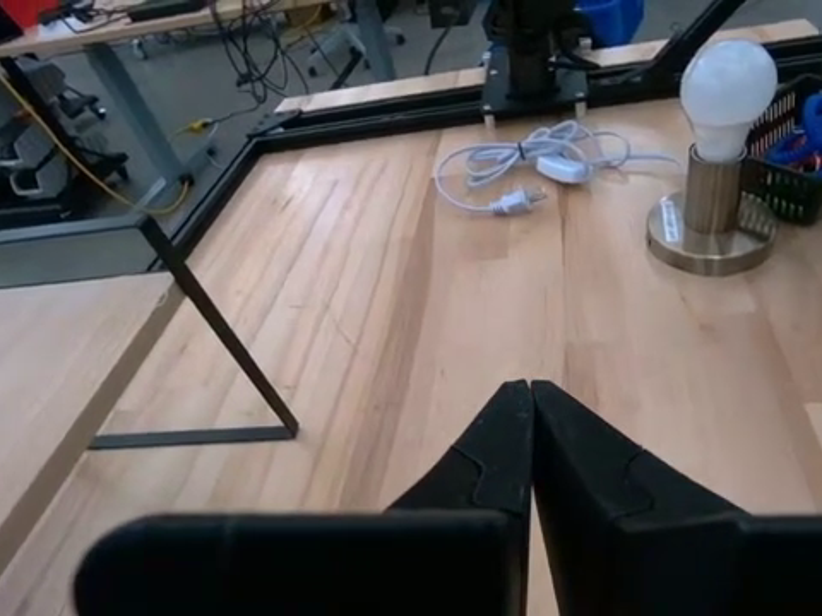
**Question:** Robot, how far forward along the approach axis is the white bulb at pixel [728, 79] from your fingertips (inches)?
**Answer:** 11.3 in.

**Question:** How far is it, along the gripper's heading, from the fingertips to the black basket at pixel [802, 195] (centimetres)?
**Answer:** 33.3 cm.

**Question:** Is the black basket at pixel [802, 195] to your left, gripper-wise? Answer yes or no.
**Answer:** No.

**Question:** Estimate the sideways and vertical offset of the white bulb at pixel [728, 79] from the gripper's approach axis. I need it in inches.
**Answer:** Right: 5.8 in; up: 3.0 in.

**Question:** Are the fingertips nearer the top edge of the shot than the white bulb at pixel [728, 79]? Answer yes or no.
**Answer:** No.

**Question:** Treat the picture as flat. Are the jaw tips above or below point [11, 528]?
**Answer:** Above.

